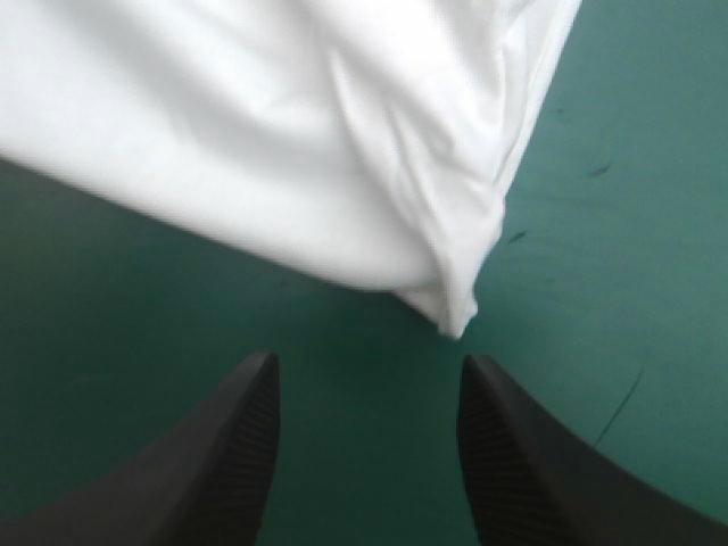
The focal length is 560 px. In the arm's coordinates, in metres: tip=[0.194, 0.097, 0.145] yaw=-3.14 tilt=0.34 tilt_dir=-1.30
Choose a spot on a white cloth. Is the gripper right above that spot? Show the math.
White cloth: pixel (339, 139)
Spot straight below the gripper: (384, 335)
Error right in the picture ≈ -0.015 m
Error up in the picture ≈ 0.064 m
Picture right, in the arm's axes = (cos(yaw), sin(yaw)) = (cos(-3.14), sin(-3.14)) = (-1.000, -0.002)
Picture up, in the arm's axes = (-sin(yaw), cos(yaw)) = (0.002, -1.000)
Move = error right × picture right + error up × picture up = -0.015 × (-1.000, -0.002) + 0.064 × (0.002, -1.000) = (0.015, -0.064) m
New position = tip + move = (0.194, 0.097) + (0.015, -0.064) = (0.209, 0.033) m
Length of the move = √(0.015² + (-0.064)²) = 0.066 m
Lined up (within 0.02 m)? 0.066 ≥ 0.02, so no
